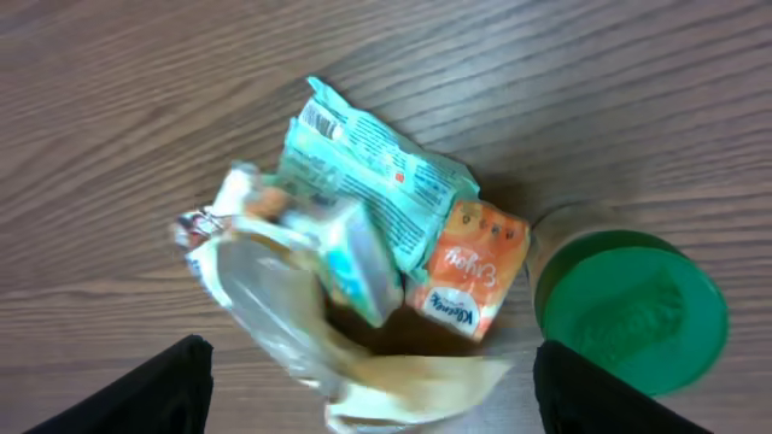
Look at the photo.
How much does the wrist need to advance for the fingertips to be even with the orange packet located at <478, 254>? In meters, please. 0.116 meters
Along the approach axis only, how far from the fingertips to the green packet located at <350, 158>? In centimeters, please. 15.0 centimeters
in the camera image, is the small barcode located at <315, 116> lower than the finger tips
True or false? False
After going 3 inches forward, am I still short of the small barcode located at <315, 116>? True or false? True
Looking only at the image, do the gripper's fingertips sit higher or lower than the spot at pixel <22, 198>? Lower
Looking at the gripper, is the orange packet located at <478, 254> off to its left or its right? Right
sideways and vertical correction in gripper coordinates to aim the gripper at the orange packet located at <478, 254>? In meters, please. Right by 0.052 meters; down by 0.038 meters
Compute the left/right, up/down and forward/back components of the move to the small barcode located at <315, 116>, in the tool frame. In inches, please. Left by 1.6 inches; up by 1.1 inches; forward by 6.3 inches
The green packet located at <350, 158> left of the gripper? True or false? True
